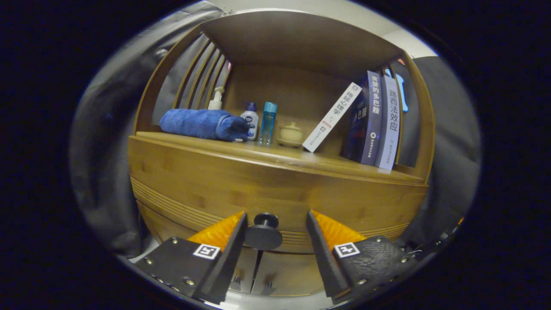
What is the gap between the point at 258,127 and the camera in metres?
0.48

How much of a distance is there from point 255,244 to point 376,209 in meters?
0.16

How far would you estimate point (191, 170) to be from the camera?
0.14 metres

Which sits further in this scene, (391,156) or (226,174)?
(391,156)

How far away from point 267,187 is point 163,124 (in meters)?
0.25

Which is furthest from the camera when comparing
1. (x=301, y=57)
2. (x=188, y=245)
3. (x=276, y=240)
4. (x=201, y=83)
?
(x=301, y=57)

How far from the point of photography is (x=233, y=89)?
0.47 m

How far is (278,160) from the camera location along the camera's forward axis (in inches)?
5.80

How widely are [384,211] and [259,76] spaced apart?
59.9 cm

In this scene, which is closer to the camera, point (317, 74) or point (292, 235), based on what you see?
point (292, 235)

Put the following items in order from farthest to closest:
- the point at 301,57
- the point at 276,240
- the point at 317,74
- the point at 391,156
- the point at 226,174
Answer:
1. the point at 317,74
2. the point at 301,57
3. the point at 391,156
4. the point at 226,174
5. the point at 276,240

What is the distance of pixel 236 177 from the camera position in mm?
143

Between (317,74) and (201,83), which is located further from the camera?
(317,74)

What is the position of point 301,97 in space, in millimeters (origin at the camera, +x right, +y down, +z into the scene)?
(81, -265, 468)

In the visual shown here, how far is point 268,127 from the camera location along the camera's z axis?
0.41m

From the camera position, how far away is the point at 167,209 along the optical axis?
14.4 cm

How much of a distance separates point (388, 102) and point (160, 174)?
43.7cm

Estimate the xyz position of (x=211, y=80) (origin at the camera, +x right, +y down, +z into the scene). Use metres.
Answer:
(-0.227, -0.310, 0.360)

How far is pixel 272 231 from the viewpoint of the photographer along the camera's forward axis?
106 mm

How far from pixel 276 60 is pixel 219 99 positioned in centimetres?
27.7

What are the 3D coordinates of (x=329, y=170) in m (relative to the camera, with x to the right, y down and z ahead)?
(0.055, 0.012, 0.146)

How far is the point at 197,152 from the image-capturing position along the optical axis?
5.47 inches

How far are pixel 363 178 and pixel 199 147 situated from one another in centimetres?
19.6
